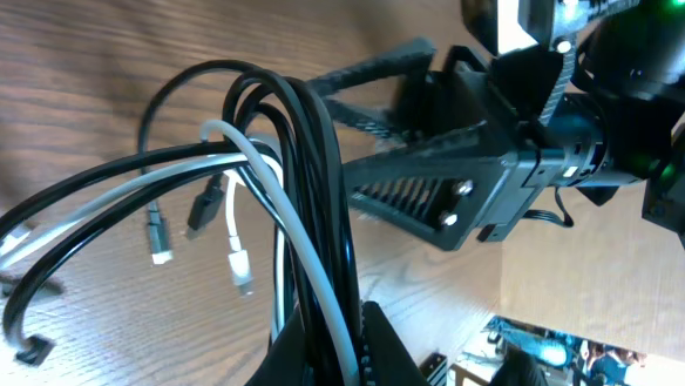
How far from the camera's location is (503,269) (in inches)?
38.28

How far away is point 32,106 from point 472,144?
0.795 ft

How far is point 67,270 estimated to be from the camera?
238 millimetres

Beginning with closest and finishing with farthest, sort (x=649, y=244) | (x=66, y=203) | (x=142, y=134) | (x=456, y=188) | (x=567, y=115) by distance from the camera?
(x=456, y=188), (x=567, y=115), (x=66, y=203), (x=142, y=134), (x=649, y=244)

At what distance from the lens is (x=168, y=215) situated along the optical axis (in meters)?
0.286

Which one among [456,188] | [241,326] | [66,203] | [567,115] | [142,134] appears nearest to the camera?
[456,188]

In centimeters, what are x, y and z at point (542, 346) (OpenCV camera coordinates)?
(153.9, 118.2, 293.1)

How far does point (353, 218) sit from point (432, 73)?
0.269 m

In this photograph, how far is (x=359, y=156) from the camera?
46.2cm

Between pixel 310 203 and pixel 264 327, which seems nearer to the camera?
pixel 310 203

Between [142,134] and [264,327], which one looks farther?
[264,327]

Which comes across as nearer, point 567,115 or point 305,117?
point 305,117

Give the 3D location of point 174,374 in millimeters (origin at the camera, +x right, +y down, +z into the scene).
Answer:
(-134, 145, 303)

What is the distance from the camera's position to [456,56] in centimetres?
21.2

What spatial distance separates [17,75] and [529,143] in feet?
0.889

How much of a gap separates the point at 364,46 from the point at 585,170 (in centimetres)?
31.3

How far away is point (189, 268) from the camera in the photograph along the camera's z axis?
0.304 metres

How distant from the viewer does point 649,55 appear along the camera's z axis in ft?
0.601

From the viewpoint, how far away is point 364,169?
0.520 feet

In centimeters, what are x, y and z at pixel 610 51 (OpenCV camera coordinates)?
(13.8, -7.3, 19.4)

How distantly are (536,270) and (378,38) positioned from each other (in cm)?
73.0

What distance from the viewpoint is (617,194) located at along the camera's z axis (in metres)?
0.795

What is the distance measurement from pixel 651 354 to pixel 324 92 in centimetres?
97.4
